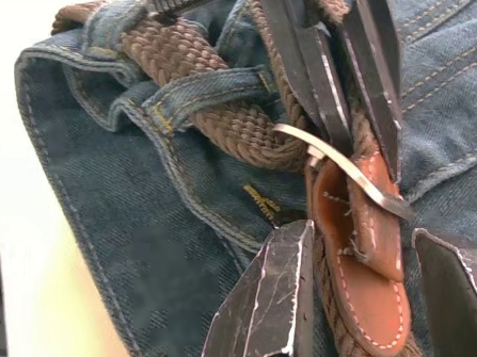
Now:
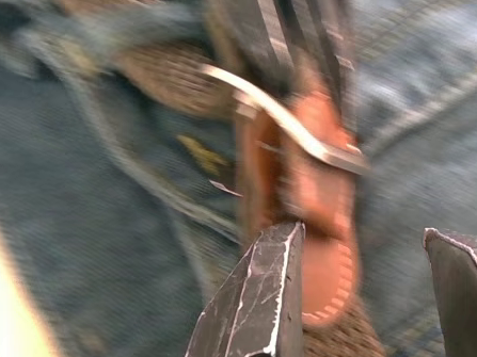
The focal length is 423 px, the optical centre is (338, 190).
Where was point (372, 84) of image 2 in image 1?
[416, 139]
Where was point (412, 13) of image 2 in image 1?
[451, 70]
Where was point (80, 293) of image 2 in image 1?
[158, 326]
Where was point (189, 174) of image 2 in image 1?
[251, 220]
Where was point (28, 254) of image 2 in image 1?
[114, 290]
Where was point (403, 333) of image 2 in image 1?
out of view
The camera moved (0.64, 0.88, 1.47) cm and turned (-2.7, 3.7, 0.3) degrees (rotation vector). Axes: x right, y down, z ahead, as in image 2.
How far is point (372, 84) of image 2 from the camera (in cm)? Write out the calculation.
Same point in image 1: (416, 139)
Lens distortion: small
Without the rotation = (416, 139) rotated by (2.7, -3.7, -0.3) degrees = (388, 119)
Shift in y = 119 - 84 = 35 px
Pixels from centre = 119 - 190 = -71 px
Depth = (focal length × move down - pixels from centre × move ahead) / shift = (423 × 0.88 - (-71) × 1.47) / 35 = (372.24 - (-104.37)) / 35 = 476.61 / 35 = 13.6 cm
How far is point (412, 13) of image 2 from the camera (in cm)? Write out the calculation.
Same point in image 1: (451, 70)
Lens distortion: small
Without the rotation = (451, 70) rotated by (2.7, -3.7, -0.3) degrees = (423, 50)
Shift in y = 50 - 13 = 37 px
Pixels from centre = 50 - 190 = -140 px
Depth = (focal length × move down - pixels from centre × move ahead) / shift = (423 × 0.88 - (-140) × 1.47) / 37 = (372.24 - (-205.8)) / 37 = 578.04 / 37 = 15.6 cm
